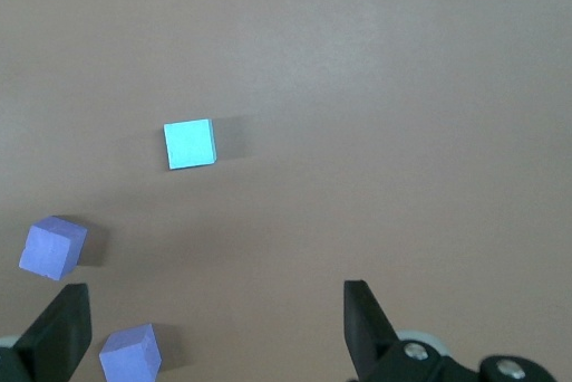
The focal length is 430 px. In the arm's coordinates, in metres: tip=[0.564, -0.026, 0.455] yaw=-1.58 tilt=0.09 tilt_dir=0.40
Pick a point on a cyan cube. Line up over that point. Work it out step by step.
Cyan cube: at (188, 139)
Spot straight below the gripper: (247, 159)
Gap right in the image ≈ -0.074 m
Gap up in the image ≈ 0.034 m
Image right, in the arm's axes = (cos(yaw), sin(yaw)) = (cos(-1.58), sin(-1.58)) = (-0.009, -1.000)
Image up, in the arm's axes = (-sin(yaw), cos(yaw)) = (1.000, -0.009)
Move = gap right × image right + gap up × image up = -0.074 × (-0.009, -1.000) + 0.034 × (1.000, -0.009) = (0.035, 0.074) m
Goal = tip + move = (0.564, -0.026) + (0.035, 0.074) = (0.599, 0.048) m
Distance to move = √(0.035² + 0.074²) = 0.082 m
Already lined up (within 0.02 m)? 0.082 ≥ 0.02, so no
